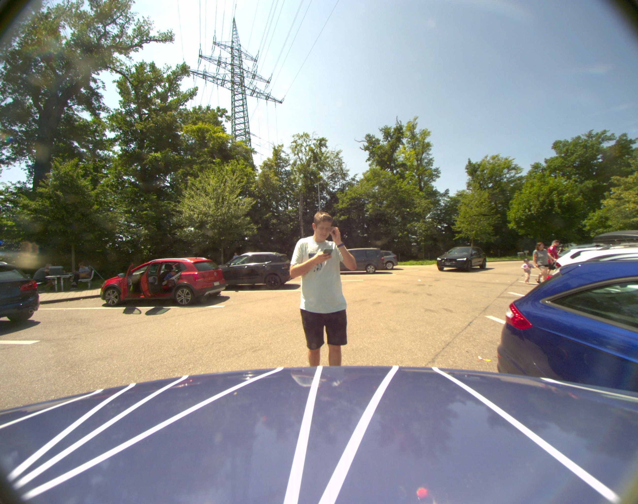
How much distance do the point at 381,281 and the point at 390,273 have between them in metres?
4.33

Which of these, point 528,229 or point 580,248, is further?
point 528,229

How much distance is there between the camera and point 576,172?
49038mm

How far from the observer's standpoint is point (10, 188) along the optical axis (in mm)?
17994

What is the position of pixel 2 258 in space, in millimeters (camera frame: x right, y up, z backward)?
(-21757, -297, -15318)

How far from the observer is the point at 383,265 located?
571 inches

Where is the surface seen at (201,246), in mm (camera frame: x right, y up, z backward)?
(-8975, 620, -17001)

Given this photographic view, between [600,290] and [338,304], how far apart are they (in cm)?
182

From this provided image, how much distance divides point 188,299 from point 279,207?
2165 centimetres

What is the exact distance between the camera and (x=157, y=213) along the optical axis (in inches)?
795

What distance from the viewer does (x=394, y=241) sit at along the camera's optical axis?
94.0 feet

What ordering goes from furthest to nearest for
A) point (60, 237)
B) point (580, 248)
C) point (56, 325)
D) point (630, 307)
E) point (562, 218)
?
1. point (562, 218)
2. point (60, 237)
3. point (580, 248)
4. point (56, 325)
5. point (630, 307)

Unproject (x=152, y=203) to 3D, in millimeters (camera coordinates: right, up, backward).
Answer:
(-15245, 4652, -20425)

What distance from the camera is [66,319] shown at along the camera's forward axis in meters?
6.36

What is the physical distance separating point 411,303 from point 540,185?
3075 cm

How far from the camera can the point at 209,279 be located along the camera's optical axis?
7282 mm

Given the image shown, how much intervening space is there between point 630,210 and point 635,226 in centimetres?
107

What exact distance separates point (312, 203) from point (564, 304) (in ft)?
106

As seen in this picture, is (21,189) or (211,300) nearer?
(211,300)

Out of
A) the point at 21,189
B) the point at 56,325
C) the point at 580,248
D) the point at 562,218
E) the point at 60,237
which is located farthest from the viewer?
the point at 562,218

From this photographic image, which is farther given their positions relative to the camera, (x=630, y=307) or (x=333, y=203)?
(x=333, y=203)

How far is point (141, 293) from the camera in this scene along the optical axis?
6.25m

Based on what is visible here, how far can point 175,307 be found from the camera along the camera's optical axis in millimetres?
7310
